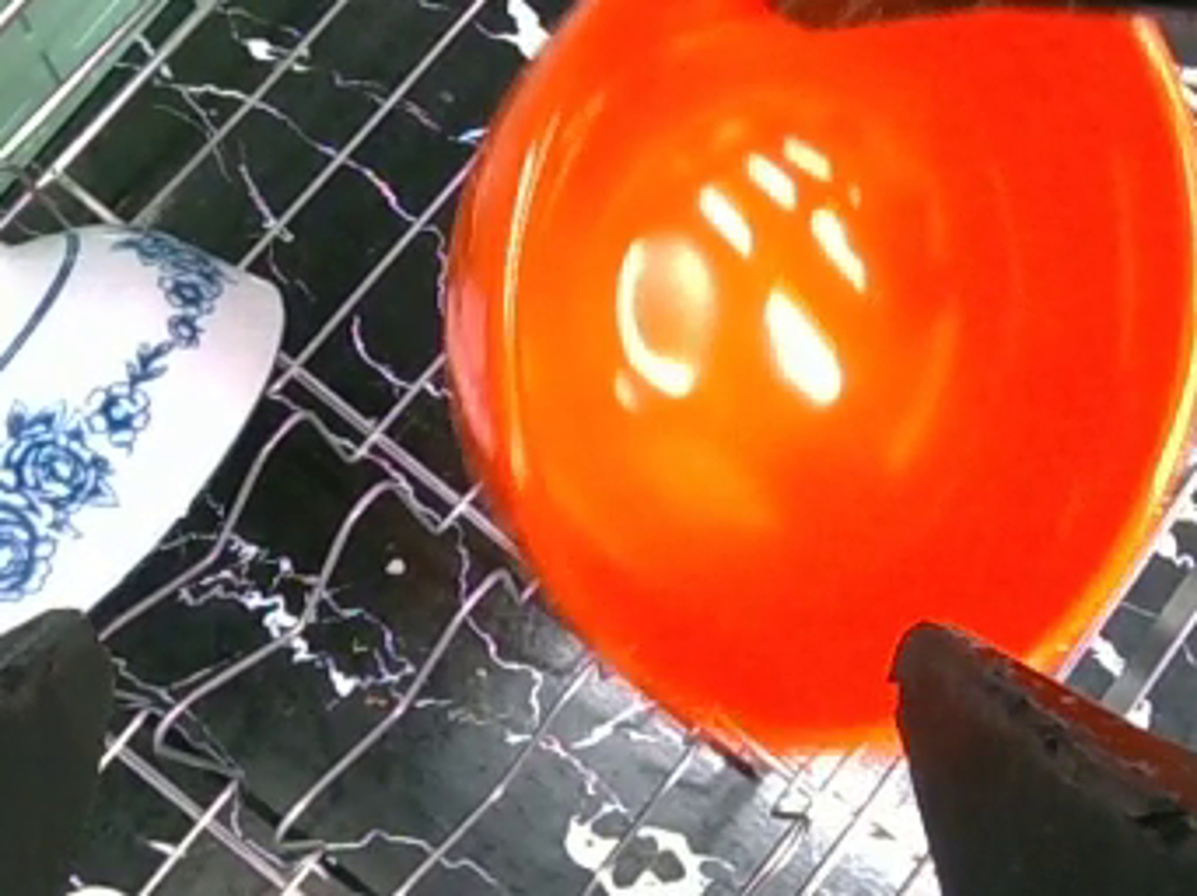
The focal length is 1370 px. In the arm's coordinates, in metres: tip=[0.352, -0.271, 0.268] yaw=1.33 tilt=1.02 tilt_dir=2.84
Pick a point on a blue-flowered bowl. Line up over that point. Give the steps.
Blue-flowered bowl: pixel (47, 432)
Where the gripper would land: (417, 656)
Error right in the picture ≈ -0.079 m
Error up in the picture ≈ 0.041 m
Picture right, in the arm's axes = (cos(yaw), sin(yaw)) = (cos(1.33), sin(1.33)) = (0.238, 0.971)
Picture up, in the arm's axes = (-sin(yaw), cos(yaw)) = (-0.971, 0.238)
Move = error right * picture right + error up * picture up = -0.079 * (0.238, 0.971) + 0.041 * (-0.971, 0.238) = (-0.059, -0.067) m
Target = tip + move = (0.352, -0.271) + (-0.059, -0.067) = (0.293, -0.338) m
Length of the move = sqrt((-0.059)^2 + (-0.067)^2) = 0.089 m
Lined up to begin with (within 0.02 m)? 0.089 >= 0.02, so no
